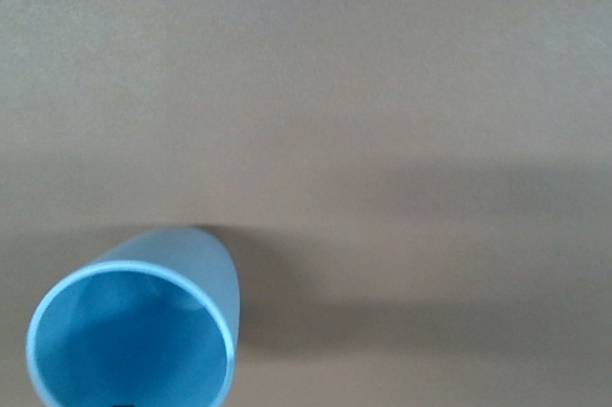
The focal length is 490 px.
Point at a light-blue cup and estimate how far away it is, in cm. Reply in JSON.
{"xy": [135, 329], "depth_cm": 26.2}
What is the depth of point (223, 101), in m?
0.256
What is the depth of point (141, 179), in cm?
26.7
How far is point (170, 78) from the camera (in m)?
0.253
